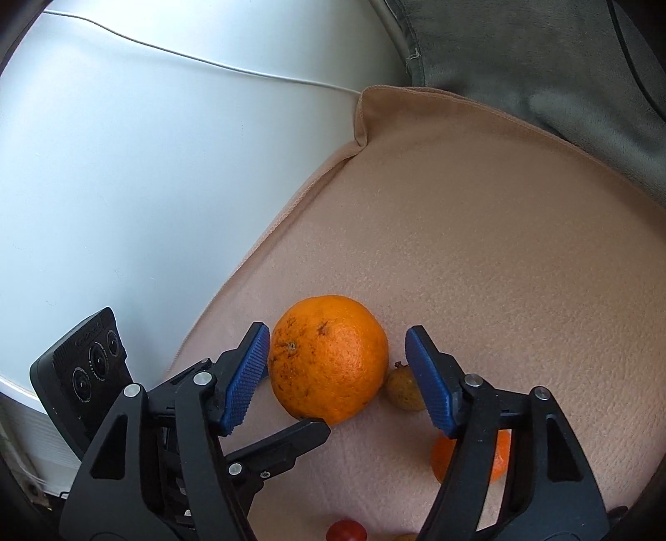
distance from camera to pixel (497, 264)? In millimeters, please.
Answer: Approximately 130 millimeters.
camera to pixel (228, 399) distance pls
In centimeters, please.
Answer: Roughly 6.9 centimeters from the viewpoint.
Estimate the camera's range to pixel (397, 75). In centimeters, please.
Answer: Roughly 21.0 centimeters.
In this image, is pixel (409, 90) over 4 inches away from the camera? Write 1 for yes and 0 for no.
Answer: 1
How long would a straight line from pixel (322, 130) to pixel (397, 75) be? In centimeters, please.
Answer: Approximately 10.7 centimeters.
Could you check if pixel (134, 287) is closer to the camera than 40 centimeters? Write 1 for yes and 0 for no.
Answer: 1
